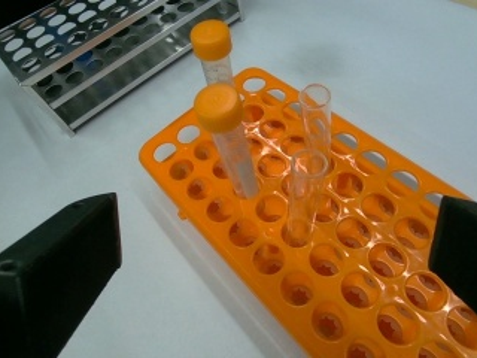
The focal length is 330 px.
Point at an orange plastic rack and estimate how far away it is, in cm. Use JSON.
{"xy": [349, 290], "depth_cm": 17.3}
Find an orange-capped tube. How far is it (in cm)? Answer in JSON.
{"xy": [218, 109], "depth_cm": 13.6}
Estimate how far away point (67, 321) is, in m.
0.07
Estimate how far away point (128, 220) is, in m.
0.27
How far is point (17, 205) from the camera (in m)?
0.30
